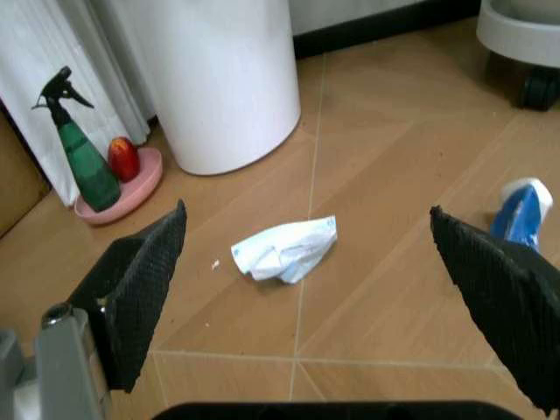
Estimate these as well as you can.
longest extent of the white paper ball at (284, 249) (mm) = 144
the blue-white packet at (523, 214) observed depth (mm) = 323
